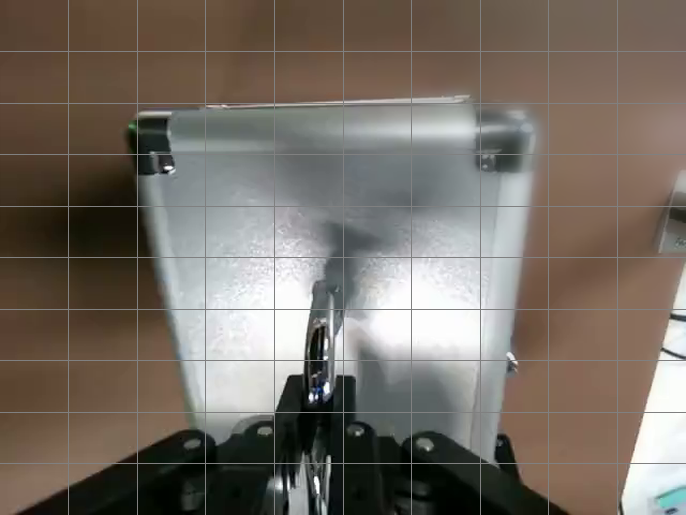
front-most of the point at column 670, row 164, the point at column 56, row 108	the point at column 56, row 108
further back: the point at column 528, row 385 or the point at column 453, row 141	the point at column 528, row 385
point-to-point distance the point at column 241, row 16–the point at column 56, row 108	0.145 metres
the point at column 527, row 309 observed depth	0.398 metres
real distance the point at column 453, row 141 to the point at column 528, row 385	0.355 metres
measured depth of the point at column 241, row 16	0.282 metres
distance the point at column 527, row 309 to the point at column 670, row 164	0.174 metres
